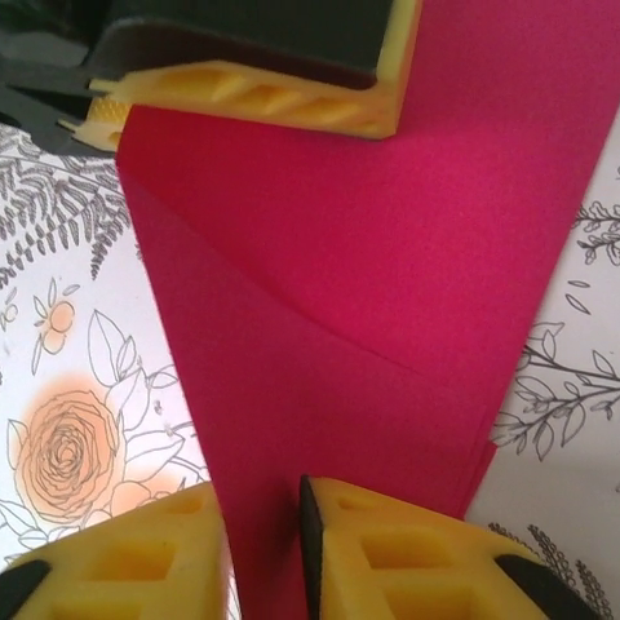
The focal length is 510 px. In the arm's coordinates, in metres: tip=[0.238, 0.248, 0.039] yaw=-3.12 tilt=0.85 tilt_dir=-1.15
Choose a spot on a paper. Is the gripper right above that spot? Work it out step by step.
Paper: pixel (364, 258)
Spot straight below the gripper: (269, 501)
Gap right in the picture ≈ 0.019 m
Gap up in the picture ≈ 0.051 m
Picture right, in the arm's axes = (cos(yaw), sin(yaw)) = (cos(-3.12), sin(-3.12)) = (-1.000, -0.022)
Picture up, in the arm's axes = (-sin(yaw), cos(yaw)) = (0.022, -1.000)
Move = gap right * picture right + gap up * picture up = 0.019 * (-1.000, -0.022) + 0.051 * (0.022, -1.000) = (-0.018, -0.051) m
Goal = tip + move = (0.238, 0.248) + (-0.018, -0.051) = (0.220, 0.197) m
Length of the move = sqrt((-0.018)^2 + (-0.051)^2) = 0.054 m
Lined up (within 0.02 m)? 0.054 >= 0.02, so no
